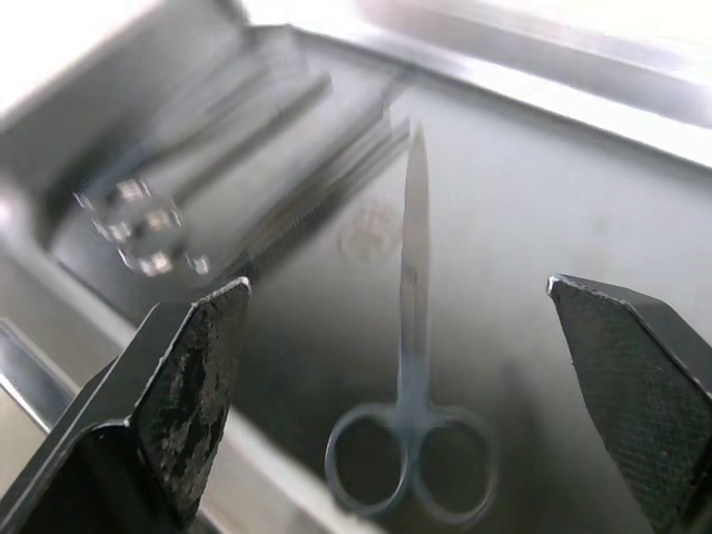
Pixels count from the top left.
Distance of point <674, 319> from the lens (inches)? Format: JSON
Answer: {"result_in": 2.7}
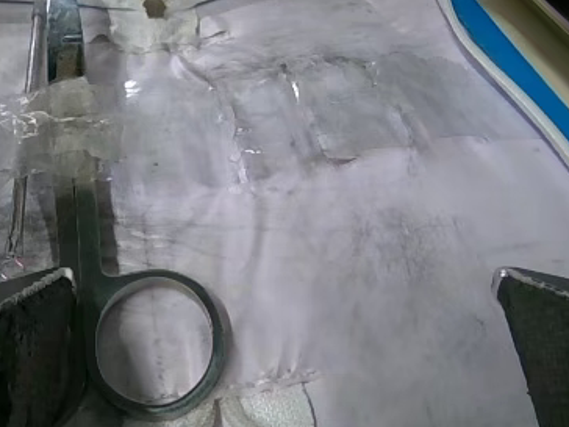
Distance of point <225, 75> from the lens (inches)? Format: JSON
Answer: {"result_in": 5.8}
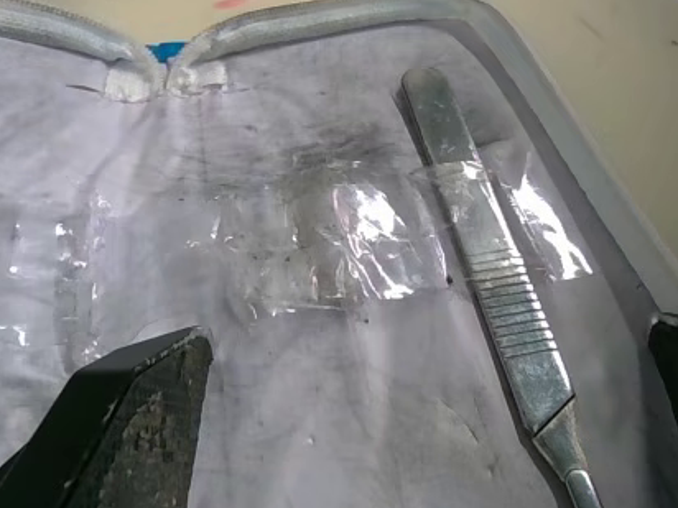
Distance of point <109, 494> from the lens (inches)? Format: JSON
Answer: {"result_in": 2.5}
